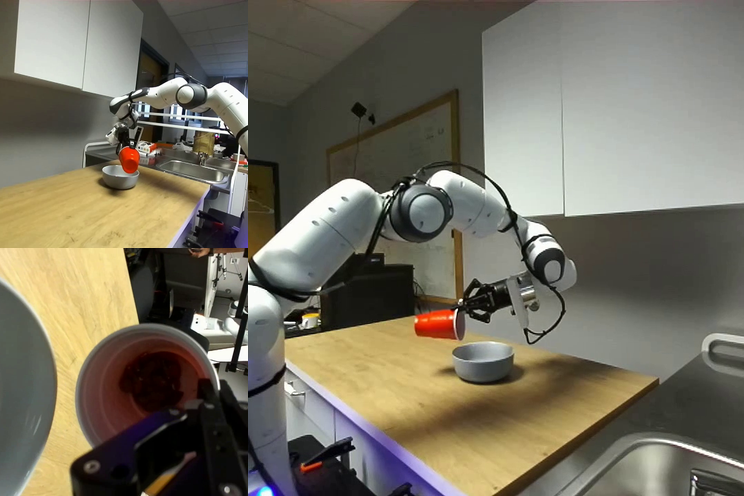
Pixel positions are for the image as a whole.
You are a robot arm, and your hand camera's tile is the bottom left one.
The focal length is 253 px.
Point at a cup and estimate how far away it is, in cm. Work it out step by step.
Pixel: (98, 400)
Edge pixels: (76, 402), (201, 345)
Size in the image = sqrt((201 - 76)^2 + (402 - 345)^2) = 137 px
Actual size ≈ 9.6 cm
Depth = focal length * actual size / size in the image = 253 * 9.6 / 137 = 17.7 cm
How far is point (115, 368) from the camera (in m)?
0.201
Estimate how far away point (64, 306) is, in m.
0.289
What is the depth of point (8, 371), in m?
0.209
